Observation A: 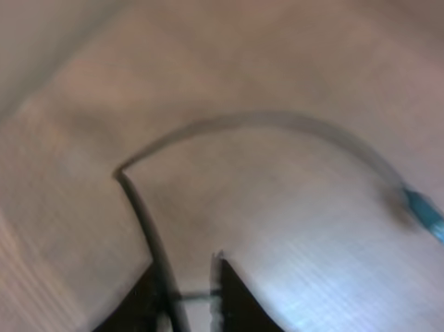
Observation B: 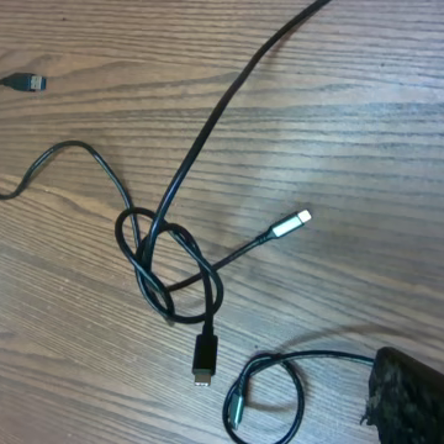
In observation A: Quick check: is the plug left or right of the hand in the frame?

right

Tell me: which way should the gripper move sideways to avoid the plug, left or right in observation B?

right

